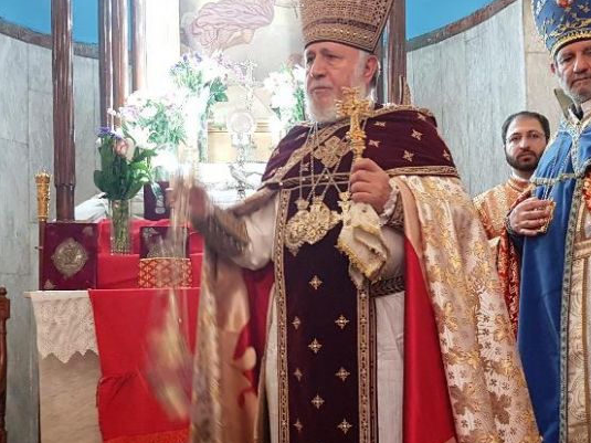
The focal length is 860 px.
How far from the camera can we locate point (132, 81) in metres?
5.80

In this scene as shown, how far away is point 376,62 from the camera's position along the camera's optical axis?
2.90m

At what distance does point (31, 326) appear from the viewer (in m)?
5.76

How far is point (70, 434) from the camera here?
409cm

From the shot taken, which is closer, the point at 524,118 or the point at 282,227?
the point at 282,227

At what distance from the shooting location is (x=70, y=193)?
5380 mm

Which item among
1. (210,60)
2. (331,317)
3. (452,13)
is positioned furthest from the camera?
(452,13)

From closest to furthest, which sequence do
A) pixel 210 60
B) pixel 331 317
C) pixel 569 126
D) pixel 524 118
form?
1. pixel 331 317
2. pixel 569 126
3. pixel 524 118
4. pixel 210 60

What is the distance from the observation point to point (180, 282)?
13.2ft

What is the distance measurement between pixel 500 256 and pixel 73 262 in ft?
7.01

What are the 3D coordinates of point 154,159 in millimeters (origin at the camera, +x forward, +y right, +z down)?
(5001, -802, -349)

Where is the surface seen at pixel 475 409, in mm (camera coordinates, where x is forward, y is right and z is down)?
(2502, 538, 561)

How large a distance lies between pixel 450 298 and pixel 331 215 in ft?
1.55

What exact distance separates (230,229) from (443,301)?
0.82 metres

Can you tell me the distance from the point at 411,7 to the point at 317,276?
467 cm

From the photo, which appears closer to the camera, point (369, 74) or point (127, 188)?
point (369, 74)

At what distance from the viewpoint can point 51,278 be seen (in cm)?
437

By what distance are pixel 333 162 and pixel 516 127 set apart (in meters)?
1.82

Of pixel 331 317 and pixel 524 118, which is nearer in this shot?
pixel 331 317

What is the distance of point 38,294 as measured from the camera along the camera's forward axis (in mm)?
4134

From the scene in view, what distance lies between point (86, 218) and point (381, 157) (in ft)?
9.33

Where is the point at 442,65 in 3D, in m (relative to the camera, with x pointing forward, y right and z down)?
(6.56, 1.13, -1.19)

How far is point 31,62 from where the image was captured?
657 cm
